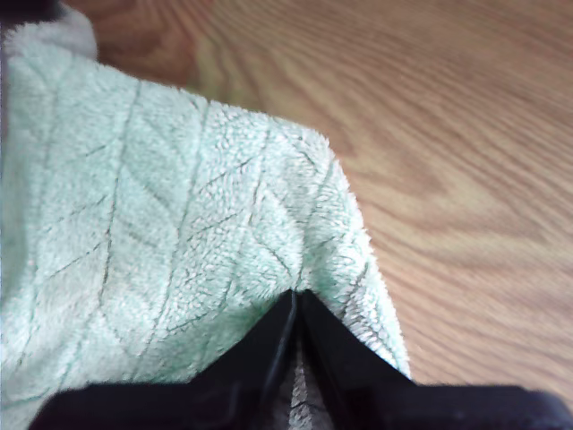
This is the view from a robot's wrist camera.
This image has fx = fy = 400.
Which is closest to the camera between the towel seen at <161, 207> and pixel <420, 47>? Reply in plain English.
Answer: Of the towel seen at <161, 207> and pixel <420, 47>, the shallower in depth is the towel seen at <161, 207>.
